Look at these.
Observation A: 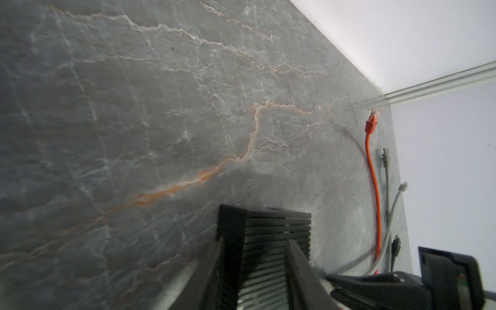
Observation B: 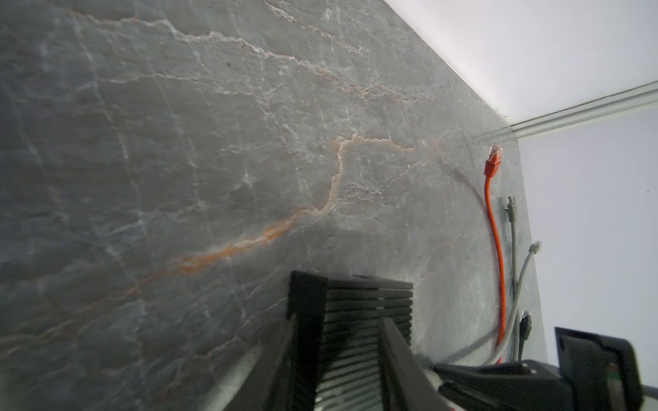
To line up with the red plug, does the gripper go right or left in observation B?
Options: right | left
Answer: right
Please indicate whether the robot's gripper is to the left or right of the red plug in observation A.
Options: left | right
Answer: left
